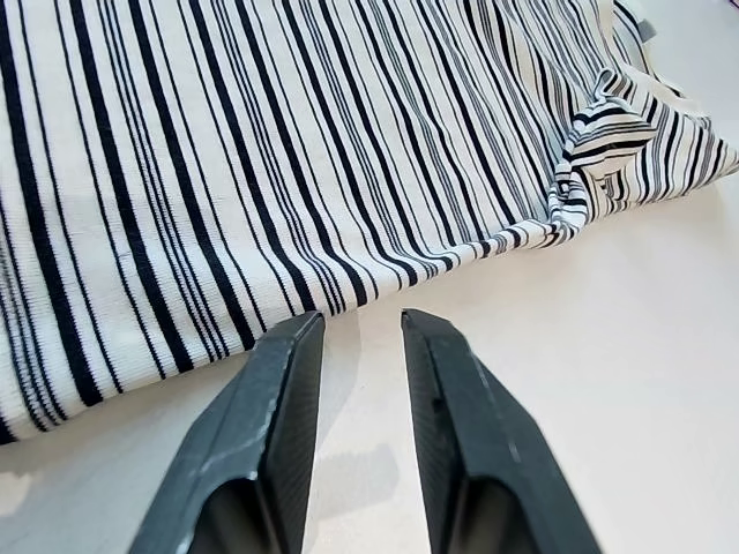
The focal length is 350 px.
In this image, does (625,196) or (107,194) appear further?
(625,196)

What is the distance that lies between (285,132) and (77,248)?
77 mm

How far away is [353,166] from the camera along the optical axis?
139 millimetres

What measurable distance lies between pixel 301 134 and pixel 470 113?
9.2 cm

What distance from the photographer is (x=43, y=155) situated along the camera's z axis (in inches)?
3.73

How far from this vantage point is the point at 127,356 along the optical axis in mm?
90

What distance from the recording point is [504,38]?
200 mm

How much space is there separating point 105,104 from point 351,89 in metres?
0.089

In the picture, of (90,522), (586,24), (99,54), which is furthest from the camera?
(586,24)

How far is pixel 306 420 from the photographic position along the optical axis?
8.0 centimetres

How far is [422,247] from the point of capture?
0.466ft

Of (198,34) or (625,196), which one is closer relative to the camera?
(198,34)

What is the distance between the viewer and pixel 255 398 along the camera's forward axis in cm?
6.3

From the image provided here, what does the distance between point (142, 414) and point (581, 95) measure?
275 mm

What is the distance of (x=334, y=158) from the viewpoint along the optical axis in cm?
13.6

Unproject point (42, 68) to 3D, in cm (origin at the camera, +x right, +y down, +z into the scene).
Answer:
(-9.6, -6.7, 10.0)

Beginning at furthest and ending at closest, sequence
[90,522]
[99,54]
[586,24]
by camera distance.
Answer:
[586,24] → [99,54] → [90,522]

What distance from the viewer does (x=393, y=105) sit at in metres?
0.156

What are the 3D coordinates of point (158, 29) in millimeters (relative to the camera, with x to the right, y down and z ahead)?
(-72, -92, 119)

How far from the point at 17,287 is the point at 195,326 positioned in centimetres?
4.1

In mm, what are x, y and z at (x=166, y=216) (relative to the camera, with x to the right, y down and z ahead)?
(-60, -24, 105)

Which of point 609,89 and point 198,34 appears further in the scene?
point 609,89
